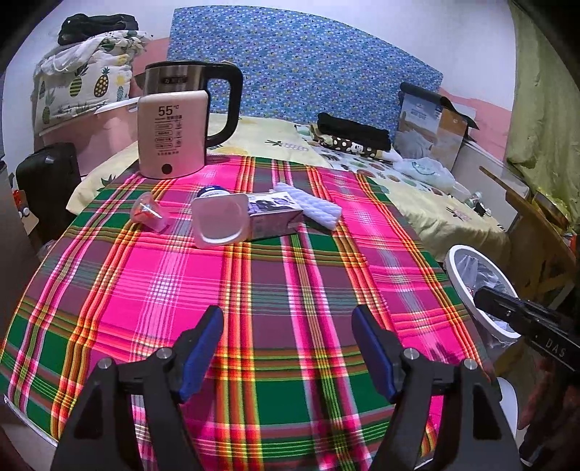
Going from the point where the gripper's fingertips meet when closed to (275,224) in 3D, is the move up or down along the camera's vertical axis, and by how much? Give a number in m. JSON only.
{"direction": "up", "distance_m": 0.065}

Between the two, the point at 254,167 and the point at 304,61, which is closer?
the point at 254,167

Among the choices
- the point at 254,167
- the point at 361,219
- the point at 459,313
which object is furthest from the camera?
the point at 254,167

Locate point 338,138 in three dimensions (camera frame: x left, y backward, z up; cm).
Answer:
(-26.7, -103.9, 57.8)

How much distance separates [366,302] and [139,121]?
44.2 centimetres

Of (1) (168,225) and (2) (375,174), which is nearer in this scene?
(1) (168,225)

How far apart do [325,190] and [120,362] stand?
0.403 metres

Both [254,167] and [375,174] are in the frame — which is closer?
[254,167]

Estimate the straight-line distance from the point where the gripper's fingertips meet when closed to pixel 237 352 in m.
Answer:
0.067

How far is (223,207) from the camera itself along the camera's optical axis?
225mm

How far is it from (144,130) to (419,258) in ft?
1.644

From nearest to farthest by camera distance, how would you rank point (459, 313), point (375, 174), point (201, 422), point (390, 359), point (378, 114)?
1. point (390, 359)
2. point (201, 422)
3. point (459, 313)
4. point (375, 174)
5. point (378, 114)

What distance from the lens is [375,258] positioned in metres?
0.283

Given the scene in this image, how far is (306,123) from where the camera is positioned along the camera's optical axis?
4.268 feet

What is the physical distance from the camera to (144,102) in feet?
0.826

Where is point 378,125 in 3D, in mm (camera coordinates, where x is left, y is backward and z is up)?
(-657, -1322, 889)

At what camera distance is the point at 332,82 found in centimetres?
111.3

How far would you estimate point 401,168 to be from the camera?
1.023 meters

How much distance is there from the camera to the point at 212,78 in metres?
0.302

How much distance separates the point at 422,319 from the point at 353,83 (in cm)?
150.1

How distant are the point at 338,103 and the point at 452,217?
1.021 m

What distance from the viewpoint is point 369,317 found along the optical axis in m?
0.100

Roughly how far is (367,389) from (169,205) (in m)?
0.324

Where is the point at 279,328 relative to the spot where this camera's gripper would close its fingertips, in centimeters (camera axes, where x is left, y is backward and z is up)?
(0.6, -5.5, -3.3)

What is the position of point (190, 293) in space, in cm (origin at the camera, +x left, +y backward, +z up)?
(9.0, -19.2, -4.1)

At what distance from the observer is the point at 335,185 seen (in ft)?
1.455

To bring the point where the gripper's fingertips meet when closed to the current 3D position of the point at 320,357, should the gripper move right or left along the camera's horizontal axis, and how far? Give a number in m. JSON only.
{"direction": "right", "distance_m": 0.028}
